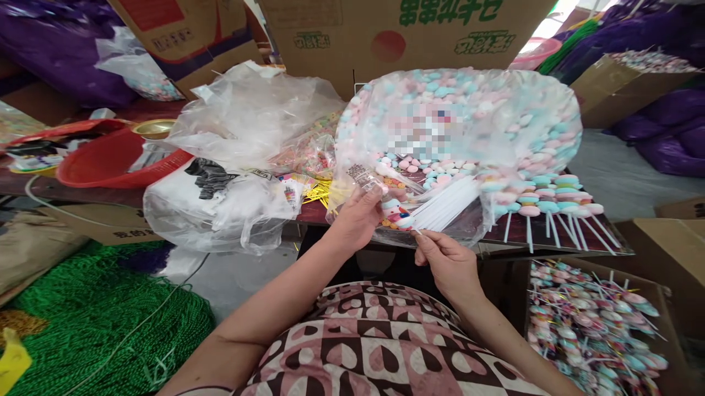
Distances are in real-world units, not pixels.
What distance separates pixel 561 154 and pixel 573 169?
0.113 metres

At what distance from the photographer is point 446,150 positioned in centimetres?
38.3

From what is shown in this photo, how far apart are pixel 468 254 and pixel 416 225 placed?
0.117 m

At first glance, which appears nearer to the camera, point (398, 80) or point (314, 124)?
point (398, 80)

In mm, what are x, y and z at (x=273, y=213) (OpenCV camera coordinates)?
(-161, 44, 362)

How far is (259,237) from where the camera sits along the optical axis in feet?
1.142

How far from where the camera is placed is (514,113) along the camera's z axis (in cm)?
32.1

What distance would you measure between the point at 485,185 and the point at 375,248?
2.509 feet

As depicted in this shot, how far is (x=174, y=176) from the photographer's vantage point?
39.7 cm

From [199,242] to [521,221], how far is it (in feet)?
2.091

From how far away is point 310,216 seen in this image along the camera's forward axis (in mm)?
380

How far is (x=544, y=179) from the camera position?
1.124ft

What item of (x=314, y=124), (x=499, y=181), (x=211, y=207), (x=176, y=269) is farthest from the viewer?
(x=176, y=269)

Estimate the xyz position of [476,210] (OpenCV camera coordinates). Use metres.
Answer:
(0.255, 0.034, 0.348)

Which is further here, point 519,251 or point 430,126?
point 519,251

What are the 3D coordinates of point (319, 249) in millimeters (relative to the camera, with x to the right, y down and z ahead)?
(-41, 91, 228)

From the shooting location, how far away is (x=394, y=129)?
42.9cm

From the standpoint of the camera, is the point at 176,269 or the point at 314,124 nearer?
the point at 314,124

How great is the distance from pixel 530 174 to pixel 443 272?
0.342m

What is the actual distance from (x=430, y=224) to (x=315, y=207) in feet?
0.806

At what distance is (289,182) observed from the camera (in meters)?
0.419

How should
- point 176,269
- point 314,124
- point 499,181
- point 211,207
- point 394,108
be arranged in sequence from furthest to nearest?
point 176,269 > point 314,124 > point 394,108 > point 211,207 > point 499,181

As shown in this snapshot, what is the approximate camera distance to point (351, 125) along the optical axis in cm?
43.6
